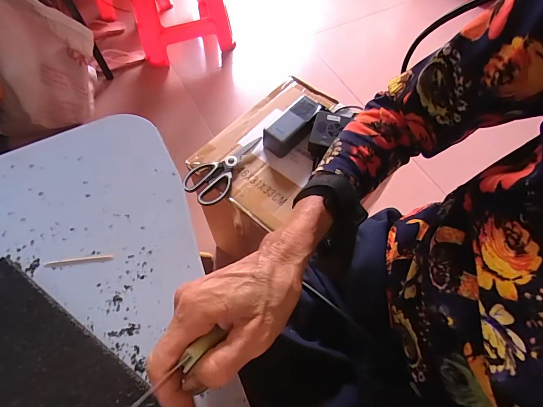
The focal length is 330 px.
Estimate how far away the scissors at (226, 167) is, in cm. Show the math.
Edges: (182, 180), (258, 144)
Physical size across the line of sight ≈ 16.3 cm
Size in pixels = √((258 - 182)² + (180 - 144)²) = 84 px
Depth = focal length · physical size / size in pixels = 330 · 16.3 / 84 = 64.0 cm
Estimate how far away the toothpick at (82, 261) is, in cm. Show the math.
Edges: (43, 264), (113, 256)
Physical size across the line of sight ≈ 6.5 cm
Size in pixels = √((113 - 43)² + (264 - 256)²) = 70 px
Depth = focal length · physical size / size in pixels = 330 · 6.5 / 70 = 30.6 cm
